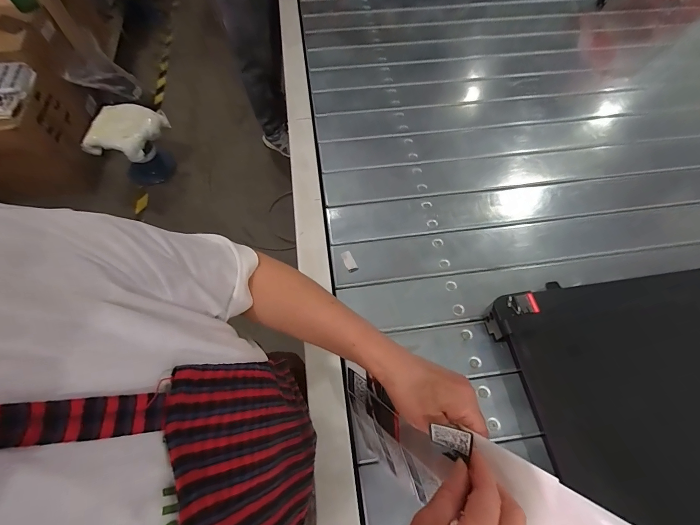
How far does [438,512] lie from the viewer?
0.234m

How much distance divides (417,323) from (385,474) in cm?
25.1

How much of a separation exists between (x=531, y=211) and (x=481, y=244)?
0.578ft

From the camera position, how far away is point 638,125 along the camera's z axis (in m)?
0.947

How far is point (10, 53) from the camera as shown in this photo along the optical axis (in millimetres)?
1449

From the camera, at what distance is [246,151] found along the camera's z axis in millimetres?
1591

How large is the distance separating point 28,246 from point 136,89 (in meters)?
2.174

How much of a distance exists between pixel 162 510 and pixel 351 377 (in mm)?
287

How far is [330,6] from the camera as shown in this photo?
3.803 feet

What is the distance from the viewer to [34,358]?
0.151 meters

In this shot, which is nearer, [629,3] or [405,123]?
[405,123]

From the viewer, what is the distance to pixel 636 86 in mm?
1057

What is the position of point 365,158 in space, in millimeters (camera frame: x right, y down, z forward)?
(38, -259, 808)

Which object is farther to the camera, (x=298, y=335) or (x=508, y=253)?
(x=508, y=253)

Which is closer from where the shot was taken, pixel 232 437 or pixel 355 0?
pixel 232 437

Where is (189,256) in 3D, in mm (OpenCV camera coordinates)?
(-133, -5, 270)

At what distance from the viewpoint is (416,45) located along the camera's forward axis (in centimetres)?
105.3

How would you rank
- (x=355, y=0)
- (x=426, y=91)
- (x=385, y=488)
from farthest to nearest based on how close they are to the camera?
1. (x=355, y=0)
2. (x=426, y=91)
3. (x=385, y=488)

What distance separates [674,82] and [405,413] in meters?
1.431

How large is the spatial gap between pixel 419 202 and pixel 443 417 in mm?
557

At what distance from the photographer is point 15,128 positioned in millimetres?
1313

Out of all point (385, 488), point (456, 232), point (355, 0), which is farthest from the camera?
point (355, 0)

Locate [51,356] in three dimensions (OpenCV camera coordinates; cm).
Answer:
(-14.4, 4.5, 15.7)
